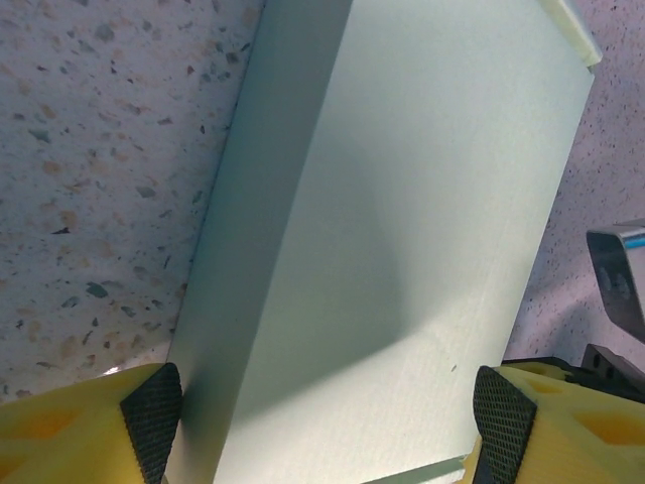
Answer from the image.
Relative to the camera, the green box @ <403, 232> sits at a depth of 100 mm.
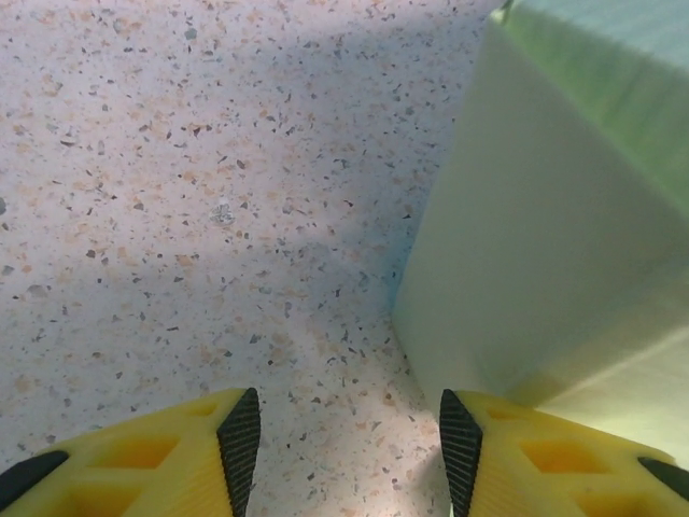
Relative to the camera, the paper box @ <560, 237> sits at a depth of 61 mm.
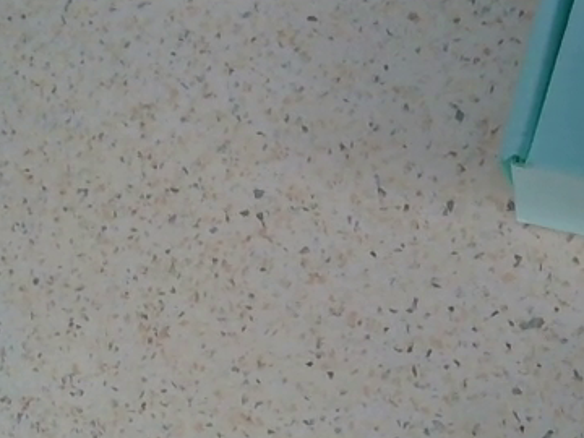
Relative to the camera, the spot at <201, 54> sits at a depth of 266 mm.
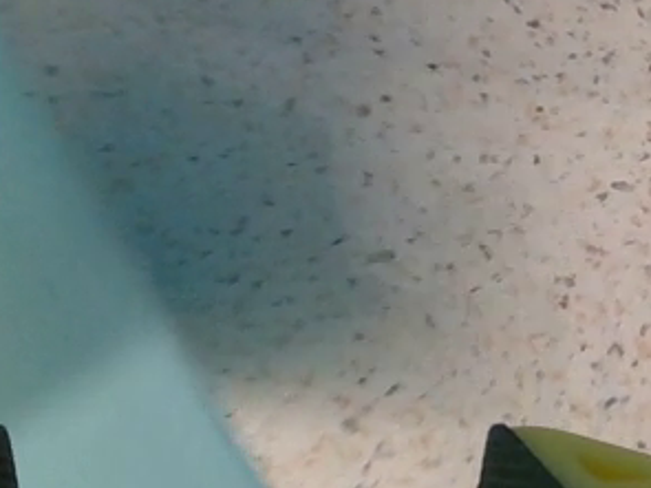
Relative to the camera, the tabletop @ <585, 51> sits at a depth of 221 mm.
